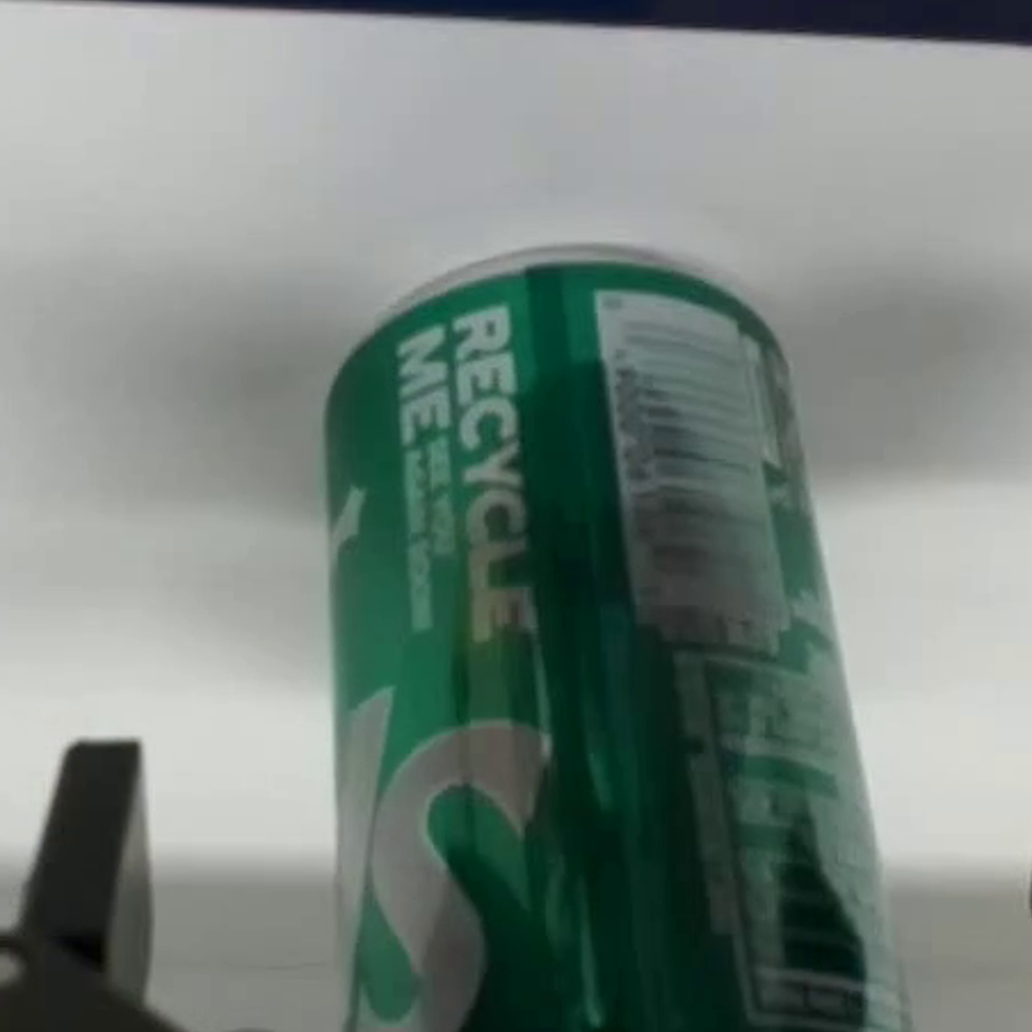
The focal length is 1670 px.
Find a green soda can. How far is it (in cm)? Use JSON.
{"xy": [624, 987], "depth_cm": 15.6}
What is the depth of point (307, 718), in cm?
30.8
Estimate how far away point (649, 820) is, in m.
0.164
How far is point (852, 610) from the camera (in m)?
0.272
